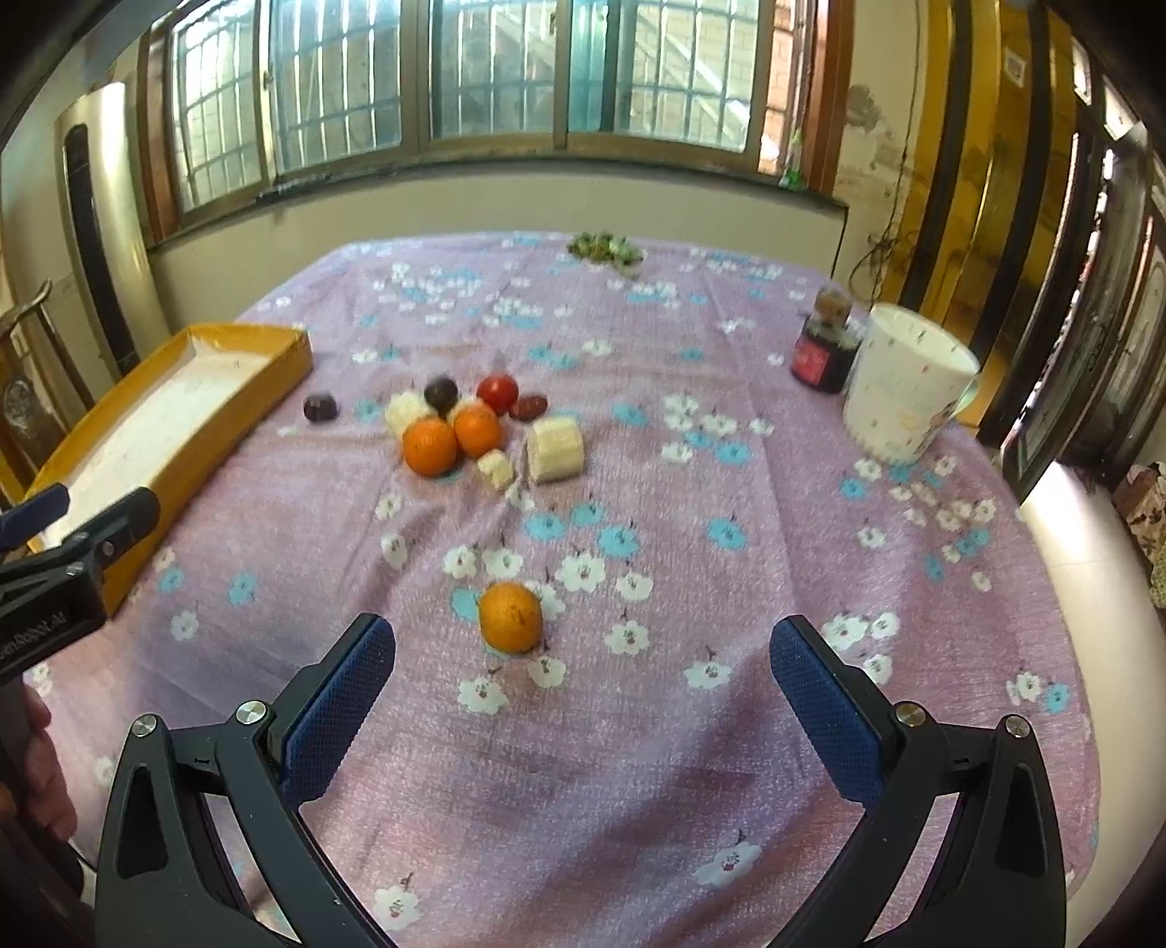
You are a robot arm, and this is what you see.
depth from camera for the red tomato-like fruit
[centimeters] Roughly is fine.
30
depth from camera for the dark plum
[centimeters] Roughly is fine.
28
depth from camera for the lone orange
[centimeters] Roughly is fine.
18
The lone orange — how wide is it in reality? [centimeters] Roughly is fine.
3
